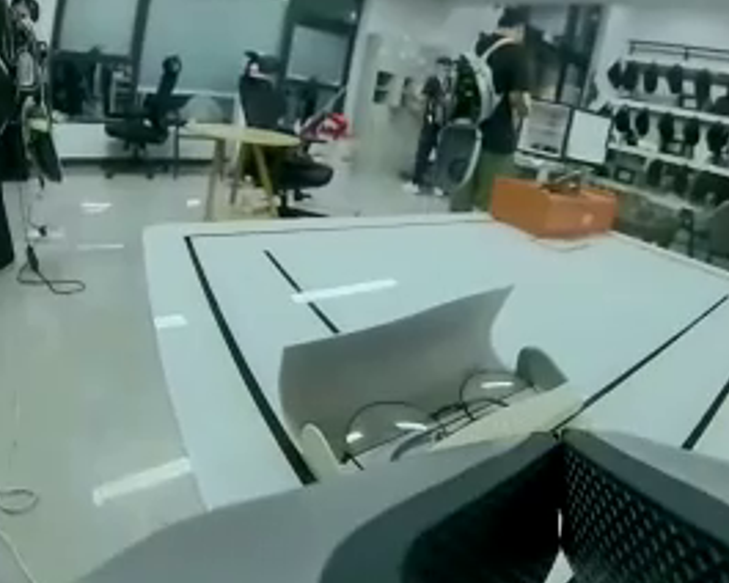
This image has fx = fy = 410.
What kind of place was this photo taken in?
An indoor lab or office workspace
I need to know: is the spot at pixel 601,290 nearer the camera than the case located at 408,372 is?
no
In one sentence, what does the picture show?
A robot gripper's view of eyeglasses in a pale open holder on a white table, with people and office furniture in the background.
Give the 3D distance separating the spot at pixel 370,259 and the case located at 408,372. Measure in centimeters.
about 26.0 centimeters
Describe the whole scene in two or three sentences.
A pair of glasses sits in a pale, open holder with a curved sheet standing behind it, on a white table marked with black lines, and the dark gripper shows at the bottom edge. An orange box rests at the far end of the table. Behind it are people standing, office chairs, a small round table, monitors and shelves of dark items.
From this vantage point, how far off is the spot at pixel 372,342 in centimeters?
about 25.0 centimeters
Tell which is farther away: the spot at pixel 469,268 or the spot at pixel 367,152.
the spot at pixel 367,152
